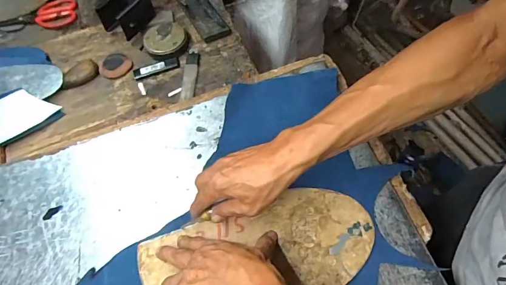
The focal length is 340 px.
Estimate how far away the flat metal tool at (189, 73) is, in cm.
59.1
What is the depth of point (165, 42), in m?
0.612
